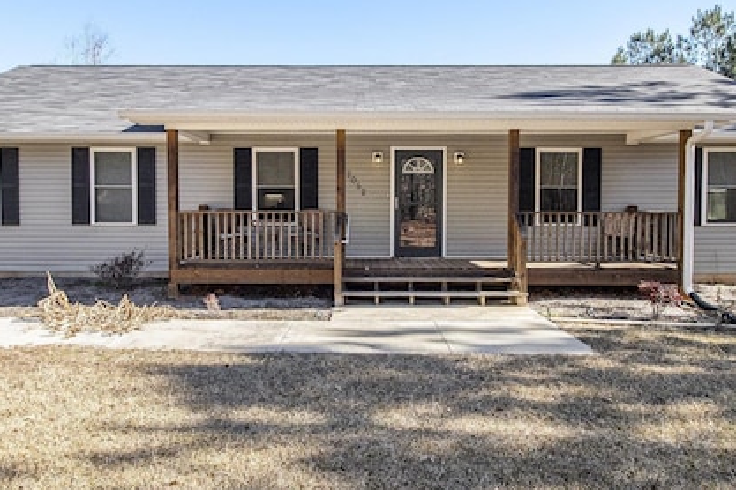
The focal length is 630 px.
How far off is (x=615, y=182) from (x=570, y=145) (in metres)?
1.03

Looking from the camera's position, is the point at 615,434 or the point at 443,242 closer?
the point at 615,434

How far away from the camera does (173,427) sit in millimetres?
3985

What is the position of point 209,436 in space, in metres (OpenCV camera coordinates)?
(-0.97, 1.16, 3.84)

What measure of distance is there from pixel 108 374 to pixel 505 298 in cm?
560

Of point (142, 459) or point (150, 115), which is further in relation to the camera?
point (150, 115)

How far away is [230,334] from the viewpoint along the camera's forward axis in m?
6.88

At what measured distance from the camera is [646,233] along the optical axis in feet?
31.4

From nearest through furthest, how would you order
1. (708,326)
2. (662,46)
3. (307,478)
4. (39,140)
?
(307,478) < (708,326) < (39,140) < (662,46)

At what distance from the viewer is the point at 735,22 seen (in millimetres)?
29082

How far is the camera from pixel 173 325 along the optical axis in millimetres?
7356

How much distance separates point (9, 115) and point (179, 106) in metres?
4.01

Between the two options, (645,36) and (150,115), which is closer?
(150,115)

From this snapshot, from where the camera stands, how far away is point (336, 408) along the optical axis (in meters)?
4.38

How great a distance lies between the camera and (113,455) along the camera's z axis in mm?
3538

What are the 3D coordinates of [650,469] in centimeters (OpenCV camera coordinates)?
(151, 120, 340)

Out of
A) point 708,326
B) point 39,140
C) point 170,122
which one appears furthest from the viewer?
point 39,140

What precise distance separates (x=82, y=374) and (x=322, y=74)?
9000 millimetres

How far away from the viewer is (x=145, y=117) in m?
8.21

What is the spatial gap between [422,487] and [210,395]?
206 centimetres

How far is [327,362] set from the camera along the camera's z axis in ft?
18.5

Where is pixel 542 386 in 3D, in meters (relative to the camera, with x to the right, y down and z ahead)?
(1.35, 1.10, 4.93)

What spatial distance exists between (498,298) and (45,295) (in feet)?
22.0
